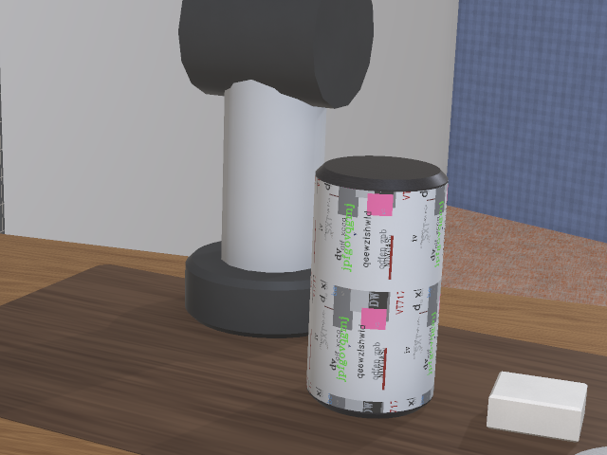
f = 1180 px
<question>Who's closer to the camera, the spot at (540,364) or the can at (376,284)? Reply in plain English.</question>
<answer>The nearer to the camera, of the spot at (540,364) and the can at (376,284), is the can at (376,284).</answer>
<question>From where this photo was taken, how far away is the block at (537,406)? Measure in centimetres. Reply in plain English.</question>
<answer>Along the camera's viewing axis, the block at (537,406) is 57.0 cm out.</answer>
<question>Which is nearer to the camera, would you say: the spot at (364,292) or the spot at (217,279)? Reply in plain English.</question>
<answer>From the camera's viewpoint, the closer of the spot at (364,292) and the spot at (217,279) is the spot at (364,292).</answer>
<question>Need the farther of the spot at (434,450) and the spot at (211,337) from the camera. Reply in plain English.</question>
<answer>Of the spot at (434,450) and the spot at (211,337), the one sitting further away is the spot at (211,337).</answer>
